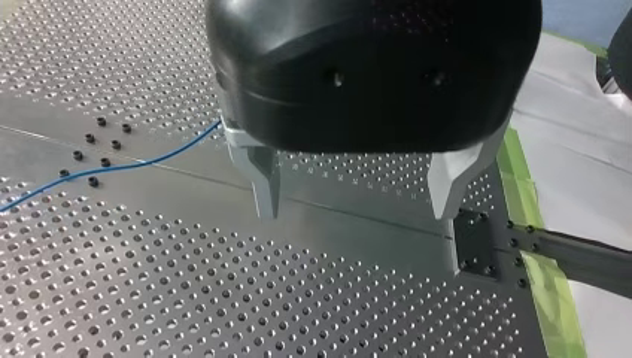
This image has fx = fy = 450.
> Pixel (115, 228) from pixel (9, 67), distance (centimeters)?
28.8 centimetres
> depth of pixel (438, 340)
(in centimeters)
46.3 centimetres
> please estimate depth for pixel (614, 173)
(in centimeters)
74.5 centimetres
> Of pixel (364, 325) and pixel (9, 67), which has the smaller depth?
Pixel (364, 325)
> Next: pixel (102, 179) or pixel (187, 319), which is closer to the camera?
Pixel (187, 319)
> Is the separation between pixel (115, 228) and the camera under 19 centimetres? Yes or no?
No
